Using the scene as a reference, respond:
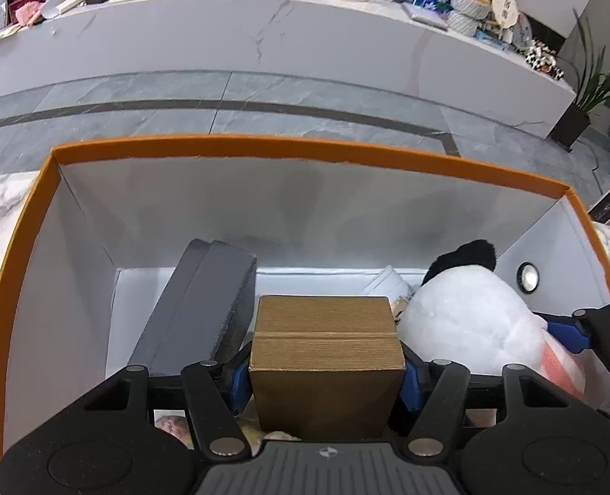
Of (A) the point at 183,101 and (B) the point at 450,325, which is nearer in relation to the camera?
(B) the point at 450,325

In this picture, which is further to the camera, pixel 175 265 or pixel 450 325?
pixel 175 265

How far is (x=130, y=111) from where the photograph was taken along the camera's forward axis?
3.031ft

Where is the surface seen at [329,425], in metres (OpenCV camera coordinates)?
(0.010, 0.074, 0.126)

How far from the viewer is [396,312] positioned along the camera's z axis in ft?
0.637

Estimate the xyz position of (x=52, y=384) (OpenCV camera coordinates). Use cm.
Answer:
(-11.7, 5.9, 11.2)

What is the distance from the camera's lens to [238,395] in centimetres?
10.2

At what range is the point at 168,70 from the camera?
1.056 metres

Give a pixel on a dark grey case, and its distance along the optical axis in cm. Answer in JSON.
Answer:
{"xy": [204, 301], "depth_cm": 13.7}

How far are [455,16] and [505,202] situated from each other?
1.232 metres

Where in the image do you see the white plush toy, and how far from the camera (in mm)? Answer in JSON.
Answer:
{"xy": [466, 323], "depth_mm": 143}

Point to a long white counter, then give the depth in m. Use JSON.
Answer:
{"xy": [280, 43], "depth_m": 1.004}

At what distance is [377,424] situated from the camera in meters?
0.126

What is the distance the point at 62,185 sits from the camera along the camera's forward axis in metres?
0.130

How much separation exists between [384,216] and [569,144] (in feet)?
5.630

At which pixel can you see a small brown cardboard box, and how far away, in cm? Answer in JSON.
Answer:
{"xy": [326, 350], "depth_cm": 11.6}

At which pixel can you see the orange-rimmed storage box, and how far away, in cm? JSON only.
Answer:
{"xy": [280, 147], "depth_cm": 13.9}

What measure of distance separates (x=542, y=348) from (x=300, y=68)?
1.195m

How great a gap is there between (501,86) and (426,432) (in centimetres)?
143.8

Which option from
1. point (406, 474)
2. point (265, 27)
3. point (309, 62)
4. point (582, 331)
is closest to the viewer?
point (406, 474)

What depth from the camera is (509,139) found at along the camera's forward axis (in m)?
1.172

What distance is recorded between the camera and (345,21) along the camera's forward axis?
0.928m
